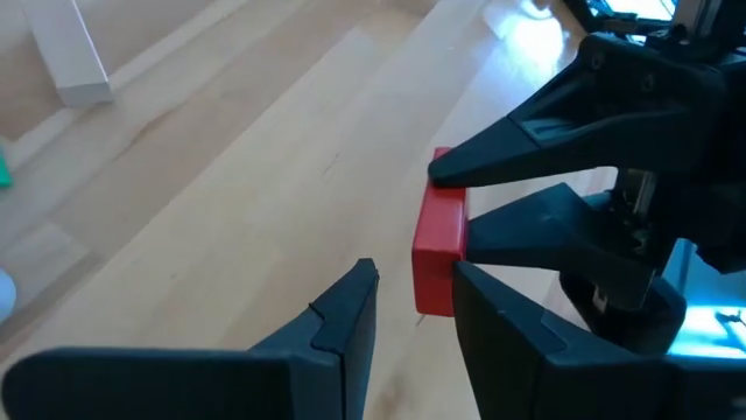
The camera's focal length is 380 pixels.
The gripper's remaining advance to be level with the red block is 7 millimeters.
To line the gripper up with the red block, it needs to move 9 millimeters right.
